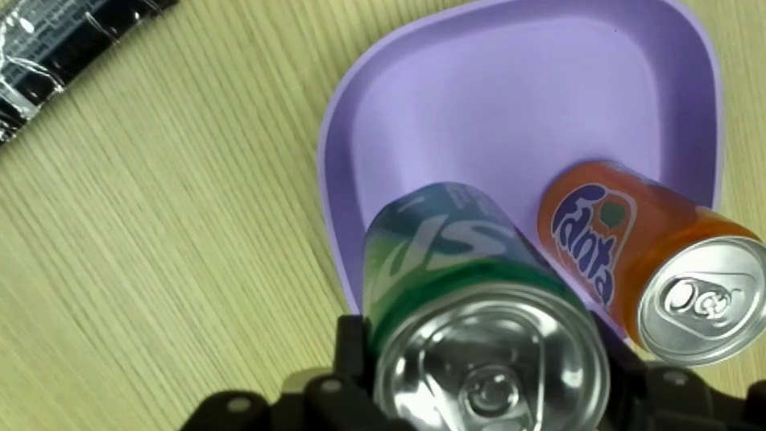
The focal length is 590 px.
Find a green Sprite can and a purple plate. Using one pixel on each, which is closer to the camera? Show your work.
Green Sprite can: pixel (484, 341), depth ≈ 13.9 cm
Purple plate: pixel (509, 89), depth ≈ 27.9 cm
Compare the depths: 13.9 < 27.9
Closer: green Sprite can
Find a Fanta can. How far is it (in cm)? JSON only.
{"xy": [681, 275], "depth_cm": 21.0}
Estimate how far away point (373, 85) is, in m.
0.274
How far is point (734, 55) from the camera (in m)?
0.281
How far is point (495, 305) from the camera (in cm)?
13.6
